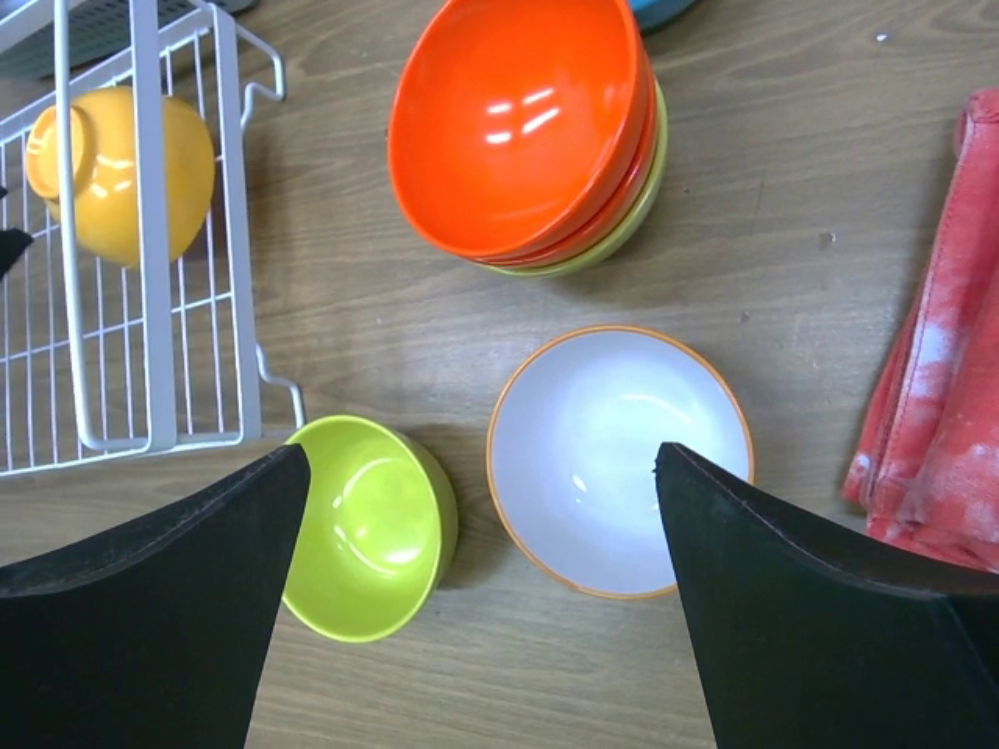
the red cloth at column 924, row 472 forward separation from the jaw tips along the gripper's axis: 0.9 inches.
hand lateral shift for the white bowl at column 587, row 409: 1.9 inches to the right.
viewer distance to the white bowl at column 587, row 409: 11.7 inches.
